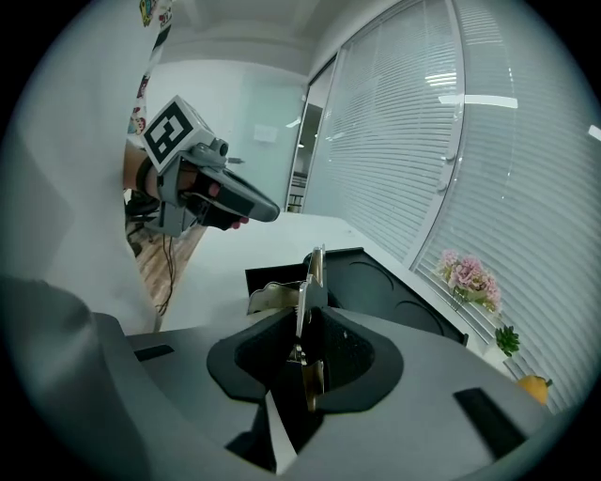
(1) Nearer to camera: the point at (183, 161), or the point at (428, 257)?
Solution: The point at (183, 161)
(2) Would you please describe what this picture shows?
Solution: A fisheye view from a gripper holding a metallic object near a black tray, while a person on the left holds a grey handheld device with a black-and-white marker on it.
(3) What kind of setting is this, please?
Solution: It is an indoor room with a white table beside glass panels with white blinds.
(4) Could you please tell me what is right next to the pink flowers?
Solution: A small green plant in a white pot.
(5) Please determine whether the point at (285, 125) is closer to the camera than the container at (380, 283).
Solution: No
